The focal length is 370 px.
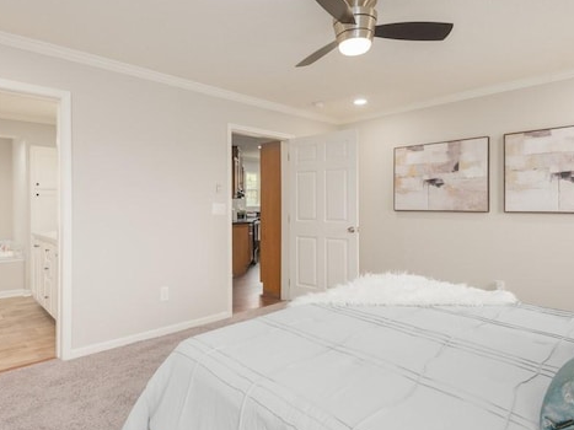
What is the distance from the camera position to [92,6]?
6.75 feet

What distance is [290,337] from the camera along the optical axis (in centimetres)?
164

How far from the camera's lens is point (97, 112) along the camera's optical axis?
2872 mm

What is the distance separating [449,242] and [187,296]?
9.21ft

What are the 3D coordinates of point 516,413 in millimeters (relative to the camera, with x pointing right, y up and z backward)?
(634, -547, -1081)

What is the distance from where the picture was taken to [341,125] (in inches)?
202

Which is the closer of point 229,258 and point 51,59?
point 51,59

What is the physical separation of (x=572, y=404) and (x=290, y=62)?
9.01 feet

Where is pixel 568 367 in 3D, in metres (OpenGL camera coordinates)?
(0.79, -0.43, -1.10)

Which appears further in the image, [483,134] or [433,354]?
[483,134]

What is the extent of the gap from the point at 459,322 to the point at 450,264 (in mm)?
2377

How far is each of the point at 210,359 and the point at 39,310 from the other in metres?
3.83

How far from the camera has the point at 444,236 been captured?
410 centimetres

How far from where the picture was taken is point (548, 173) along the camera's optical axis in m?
3.39

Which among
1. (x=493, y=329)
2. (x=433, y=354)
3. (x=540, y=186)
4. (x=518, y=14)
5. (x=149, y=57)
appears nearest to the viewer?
(x=433, y=354)

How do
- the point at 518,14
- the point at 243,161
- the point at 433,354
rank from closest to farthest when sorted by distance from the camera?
the point at 433,354, the point at 518,14, the point at 243,161

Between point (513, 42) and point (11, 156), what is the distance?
21.7 ft

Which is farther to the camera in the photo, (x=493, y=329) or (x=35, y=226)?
(x=35, y=226)

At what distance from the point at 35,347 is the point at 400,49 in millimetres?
3889

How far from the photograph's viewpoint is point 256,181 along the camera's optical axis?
30.5ft

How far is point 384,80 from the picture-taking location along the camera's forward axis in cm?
348

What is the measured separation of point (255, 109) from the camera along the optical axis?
410 cm

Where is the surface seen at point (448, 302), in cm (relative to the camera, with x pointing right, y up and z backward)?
(91, -50, -217)
